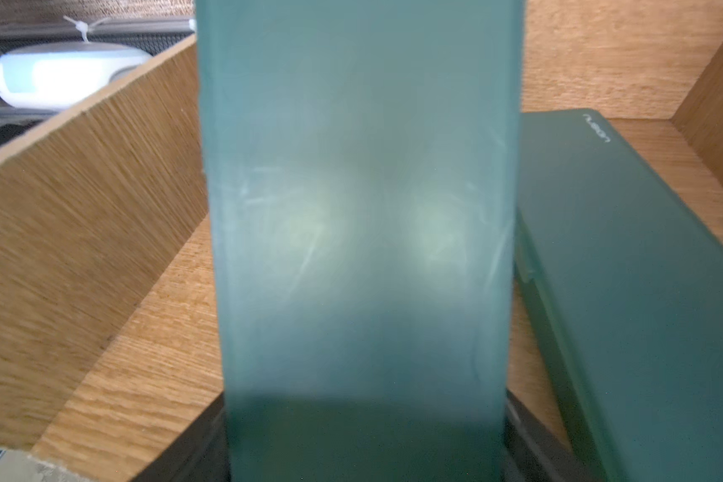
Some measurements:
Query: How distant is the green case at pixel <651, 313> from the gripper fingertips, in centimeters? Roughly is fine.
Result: 10
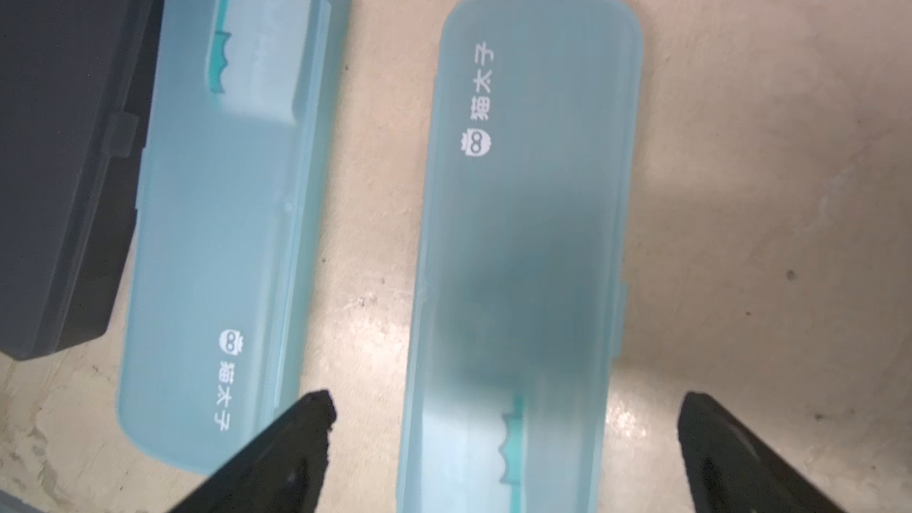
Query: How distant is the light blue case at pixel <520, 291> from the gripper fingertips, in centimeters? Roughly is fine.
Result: 5
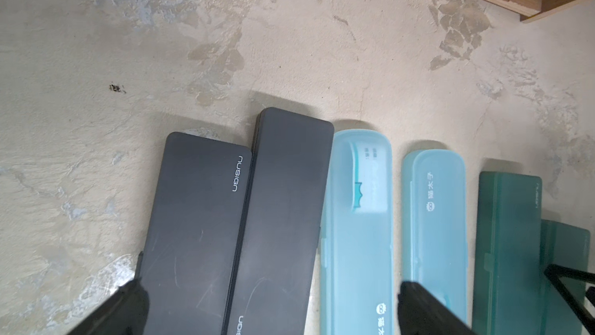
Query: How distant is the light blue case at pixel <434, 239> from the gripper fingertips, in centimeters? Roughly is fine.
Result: 25
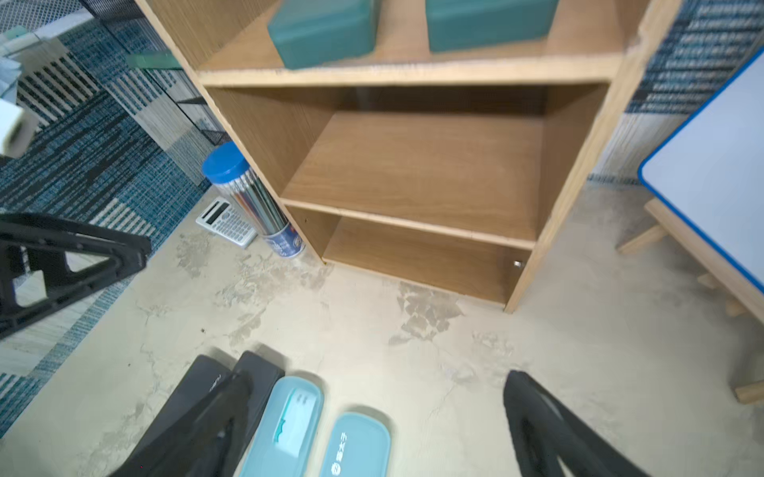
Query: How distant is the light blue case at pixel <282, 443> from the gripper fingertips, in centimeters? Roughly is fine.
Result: 33
